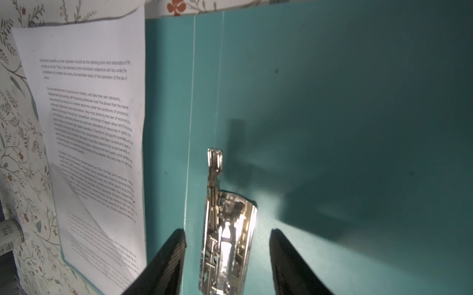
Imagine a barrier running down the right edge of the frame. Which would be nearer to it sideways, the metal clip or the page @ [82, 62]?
The metal clip.

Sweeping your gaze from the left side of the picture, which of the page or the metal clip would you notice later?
The metal clip.

